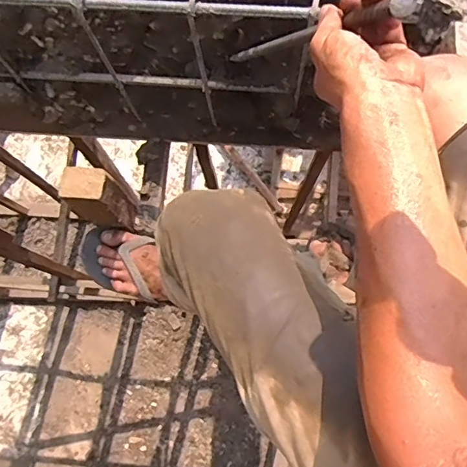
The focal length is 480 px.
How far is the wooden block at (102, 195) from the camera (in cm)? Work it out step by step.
Edge pixels: (64, 168), (132, 230)
True span ≈ 15.4 cm
Span in pixels = √((132 − 64)² + (230 − 168)²) = 92 px
Distance = focal length × true span ÷ span in pixels = 480 × 15.4 ÷ 92 = 80.3 cm
